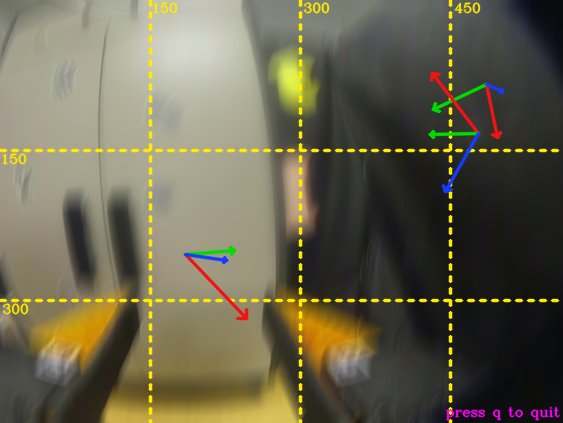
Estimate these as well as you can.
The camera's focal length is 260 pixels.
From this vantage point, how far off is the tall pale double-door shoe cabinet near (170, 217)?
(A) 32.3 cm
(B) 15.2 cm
(A) 32.3 cm
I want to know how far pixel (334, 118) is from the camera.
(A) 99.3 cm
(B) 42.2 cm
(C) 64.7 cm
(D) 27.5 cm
(A) 99.3 cm
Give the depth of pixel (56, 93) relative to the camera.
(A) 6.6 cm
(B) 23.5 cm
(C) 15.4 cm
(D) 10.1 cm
(B) 23.5 cm
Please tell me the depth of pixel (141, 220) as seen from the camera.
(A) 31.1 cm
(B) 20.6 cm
(A) 31.1 cm
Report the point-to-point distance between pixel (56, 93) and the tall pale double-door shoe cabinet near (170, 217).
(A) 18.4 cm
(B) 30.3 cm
(B) 30.3 cm
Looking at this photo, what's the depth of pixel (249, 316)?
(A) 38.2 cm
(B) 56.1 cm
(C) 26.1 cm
(A) 38.2 cm
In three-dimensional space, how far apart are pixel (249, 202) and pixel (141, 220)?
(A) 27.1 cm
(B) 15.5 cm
(B) 15.5 cm
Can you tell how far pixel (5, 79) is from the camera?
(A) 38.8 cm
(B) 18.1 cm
(B) 18.1 cm
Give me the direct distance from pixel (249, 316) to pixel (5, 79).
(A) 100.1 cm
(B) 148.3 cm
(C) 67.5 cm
(C) 67.5 cm
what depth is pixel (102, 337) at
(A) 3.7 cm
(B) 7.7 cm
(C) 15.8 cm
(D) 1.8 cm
(B) 7.7 cm
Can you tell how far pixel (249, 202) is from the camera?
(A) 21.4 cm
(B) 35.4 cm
(B) 35.4 cm
